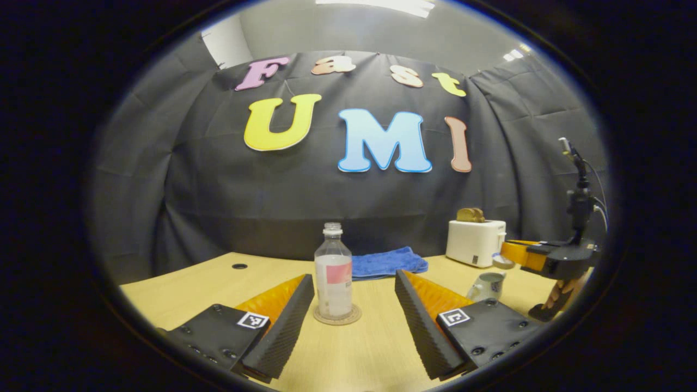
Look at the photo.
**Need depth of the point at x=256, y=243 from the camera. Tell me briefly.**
Somewhere near 656 mm.

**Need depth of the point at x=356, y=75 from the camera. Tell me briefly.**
Somewhere near 718 mm.

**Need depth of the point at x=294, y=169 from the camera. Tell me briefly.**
Somewhere near 669 mm.

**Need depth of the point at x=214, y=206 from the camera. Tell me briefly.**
Somewhere near 648 mm.

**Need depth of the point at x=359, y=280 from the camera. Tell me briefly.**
Somewhere near 482 mm.

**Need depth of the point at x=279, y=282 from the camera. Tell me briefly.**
Somewhere near 431 mm.

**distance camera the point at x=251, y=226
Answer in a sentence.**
The point at x=251, y=226 sits about 655 mm away.

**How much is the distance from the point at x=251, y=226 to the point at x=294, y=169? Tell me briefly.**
Approximately 334 mm.

